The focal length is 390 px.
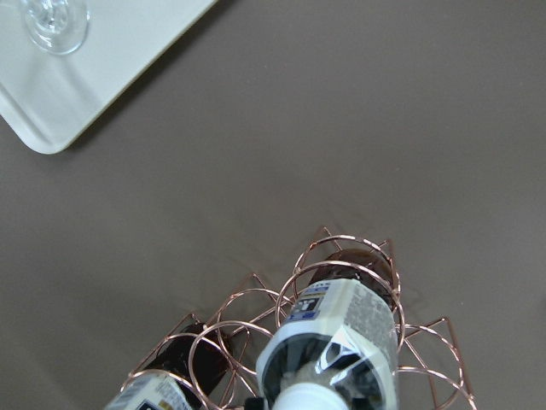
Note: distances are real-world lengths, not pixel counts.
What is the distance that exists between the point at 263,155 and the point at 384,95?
0.388ft

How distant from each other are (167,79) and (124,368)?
12.83 inches

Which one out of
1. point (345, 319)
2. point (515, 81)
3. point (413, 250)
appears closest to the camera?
point (345, 319)

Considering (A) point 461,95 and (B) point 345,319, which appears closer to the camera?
(B) point 345,319

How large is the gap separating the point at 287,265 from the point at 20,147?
30.1 centimetres

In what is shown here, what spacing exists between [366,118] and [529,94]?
5.09 inches

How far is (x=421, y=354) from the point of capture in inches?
15.27

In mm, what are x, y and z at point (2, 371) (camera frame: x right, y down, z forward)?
(-338, 208, 488)

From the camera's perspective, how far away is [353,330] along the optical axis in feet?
0.571

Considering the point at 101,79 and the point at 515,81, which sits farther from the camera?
the point at 101,79

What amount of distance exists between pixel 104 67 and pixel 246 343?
309 millimetres

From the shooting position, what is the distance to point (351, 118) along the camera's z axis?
346 mm

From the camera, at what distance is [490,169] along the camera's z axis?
337mm

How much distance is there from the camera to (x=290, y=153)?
1.188 feet

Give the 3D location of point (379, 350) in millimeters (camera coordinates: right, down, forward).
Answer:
(45, 63, 169)

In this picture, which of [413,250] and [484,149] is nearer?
[484,149]

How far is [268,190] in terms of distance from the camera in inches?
14.73

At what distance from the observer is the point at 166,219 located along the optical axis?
400 millimetres

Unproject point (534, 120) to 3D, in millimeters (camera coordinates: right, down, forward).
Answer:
(213, -68, 322)

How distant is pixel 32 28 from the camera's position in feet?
1.224

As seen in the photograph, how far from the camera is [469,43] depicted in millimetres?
316

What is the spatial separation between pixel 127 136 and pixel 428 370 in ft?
1.229

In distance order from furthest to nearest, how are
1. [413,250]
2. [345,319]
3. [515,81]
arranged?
1. [413,250]
2. [515,81]
3. [345,319]
